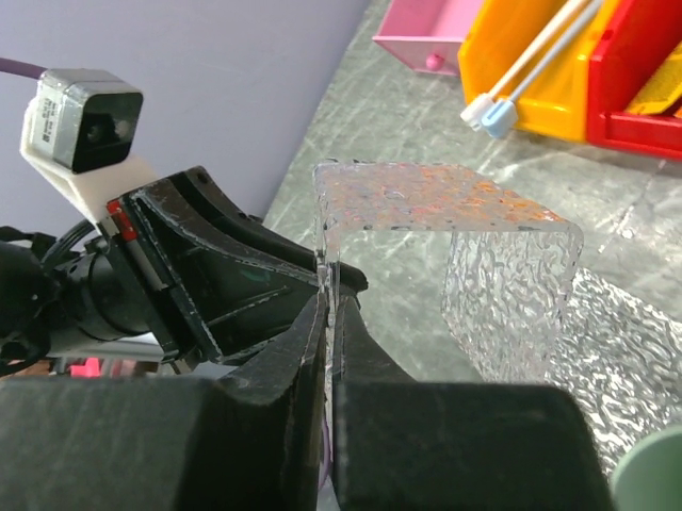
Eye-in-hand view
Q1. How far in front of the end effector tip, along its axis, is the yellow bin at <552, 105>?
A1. 221mm

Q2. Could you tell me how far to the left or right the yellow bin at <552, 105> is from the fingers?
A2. Right 165mm

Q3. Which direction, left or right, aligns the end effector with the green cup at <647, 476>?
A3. Right

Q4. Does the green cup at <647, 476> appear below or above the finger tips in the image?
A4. Below

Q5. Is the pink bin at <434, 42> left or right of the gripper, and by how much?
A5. Right 86mm

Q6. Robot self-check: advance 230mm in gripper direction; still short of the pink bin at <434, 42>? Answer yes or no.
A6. Yes

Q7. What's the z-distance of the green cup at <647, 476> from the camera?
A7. 178mm

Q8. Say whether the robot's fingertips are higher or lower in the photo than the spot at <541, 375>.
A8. Higher

